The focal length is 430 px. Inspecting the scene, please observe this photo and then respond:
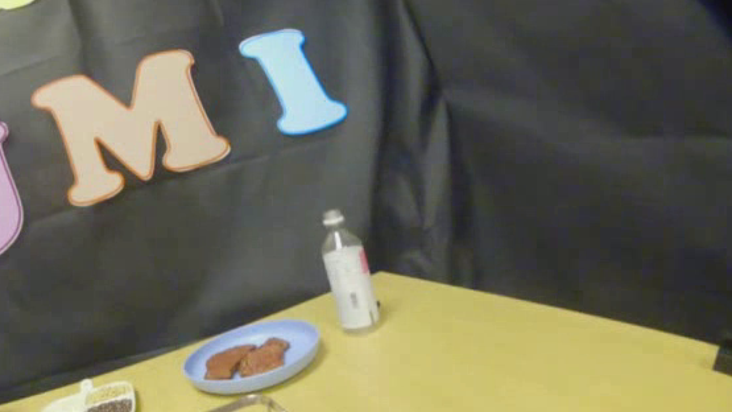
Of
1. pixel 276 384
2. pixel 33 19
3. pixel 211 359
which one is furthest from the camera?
pixel 33 19

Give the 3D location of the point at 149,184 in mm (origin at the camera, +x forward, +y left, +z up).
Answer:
(840, 450, 66)

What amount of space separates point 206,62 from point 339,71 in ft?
1.09

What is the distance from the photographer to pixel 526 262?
3.506 feet

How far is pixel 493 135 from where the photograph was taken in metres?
1.08

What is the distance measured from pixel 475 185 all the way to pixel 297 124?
19.78 inches

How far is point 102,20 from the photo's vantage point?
0.82 meters

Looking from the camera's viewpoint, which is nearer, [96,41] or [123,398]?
[123,398]

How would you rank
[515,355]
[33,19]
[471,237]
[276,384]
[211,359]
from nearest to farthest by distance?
1. [515,355]
2. [276,384]
3. [211,359]
4. [33,19]
5. [471,237]

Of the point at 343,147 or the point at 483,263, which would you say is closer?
the point at 343,147

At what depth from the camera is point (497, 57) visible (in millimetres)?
996

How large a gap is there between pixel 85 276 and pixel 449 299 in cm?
72.4

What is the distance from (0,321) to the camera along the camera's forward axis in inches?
24.92

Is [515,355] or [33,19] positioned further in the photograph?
[33,19]

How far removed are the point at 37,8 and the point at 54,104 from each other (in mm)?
333

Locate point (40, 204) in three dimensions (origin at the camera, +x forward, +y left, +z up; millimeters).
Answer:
(710, 655, 36)

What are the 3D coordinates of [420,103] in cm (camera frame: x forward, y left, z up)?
(113.7, -16.4, 31.2)

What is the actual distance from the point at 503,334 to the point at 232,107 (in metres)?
0.78

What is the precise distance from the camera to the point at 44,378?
66.3cm

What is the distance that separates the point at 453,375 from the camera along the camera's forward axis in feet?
1.47

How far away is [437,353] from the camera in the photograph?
20.41 inches

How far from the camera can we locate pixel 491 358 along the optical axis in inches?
18.32

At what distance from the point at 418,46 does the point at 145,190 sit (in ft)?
2.84
